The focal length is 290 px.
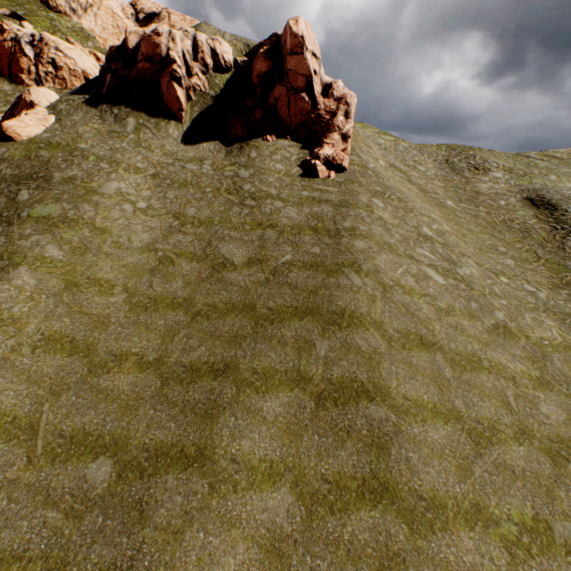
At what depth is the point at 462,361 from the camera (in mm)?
13234

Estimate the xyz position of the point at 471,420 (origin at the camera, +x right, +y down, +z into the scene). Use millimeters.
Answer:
(7345, 5337, 11273)

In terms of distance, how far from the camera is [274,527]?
828 centimetres

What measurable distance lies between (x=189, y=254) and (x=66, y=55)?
38.0 metres

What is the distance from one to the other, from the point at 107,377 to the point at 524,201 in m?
39.3

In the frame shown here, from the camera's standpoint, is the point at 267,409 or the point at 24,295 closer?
the point at 267,409

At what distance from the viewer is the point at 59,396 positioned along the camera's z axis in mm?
10586

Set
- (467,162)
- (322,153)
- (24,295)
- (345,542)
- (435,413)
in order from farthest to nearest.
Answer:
(467,162) > (322,153) > (24,295) > (435,413) > (345,542)

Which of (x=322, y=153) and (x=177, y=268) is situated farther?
(x=322, y=153)

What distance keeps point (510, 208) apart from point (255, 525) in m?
34.5

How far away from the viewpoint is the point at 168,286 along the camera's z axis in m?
14.6

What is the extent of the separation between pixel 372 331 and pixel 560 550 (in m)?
8.56

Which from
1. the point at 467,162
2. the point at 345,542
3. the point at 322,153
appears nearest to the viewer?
the point at 345,542

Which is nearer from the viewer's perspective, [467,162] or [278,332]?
[278,332]

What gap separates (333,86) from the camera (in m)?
24.5

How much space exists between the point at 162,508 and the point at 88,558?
1.96m

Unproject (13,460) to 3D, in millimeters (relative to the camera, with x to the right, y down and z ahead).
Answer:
(-8720, 5627, 9164)

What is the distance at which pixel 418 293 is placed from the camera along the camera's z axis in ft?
50.7

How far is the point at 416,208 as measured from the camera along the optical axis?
22.0m

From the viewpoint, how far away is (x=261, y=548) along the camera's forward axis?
26.1 ft

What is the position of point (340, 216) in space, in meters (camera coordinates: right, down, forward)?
(3.52, -4.43, 18.30)

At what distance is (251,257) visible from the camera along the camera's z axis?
52.4ft

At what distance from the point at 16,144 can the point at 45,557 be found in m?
24.2
